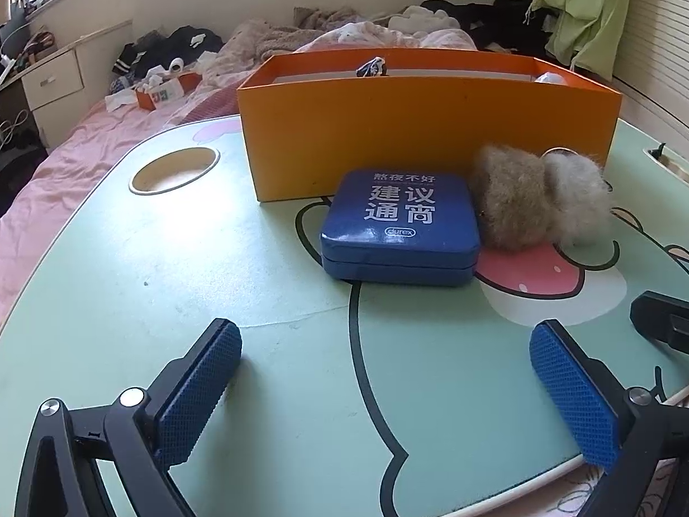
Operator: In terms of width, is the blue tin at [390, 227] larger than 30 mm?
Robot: Yes
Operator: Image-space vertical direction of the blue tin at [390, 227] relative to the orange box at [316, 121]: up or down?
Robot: down
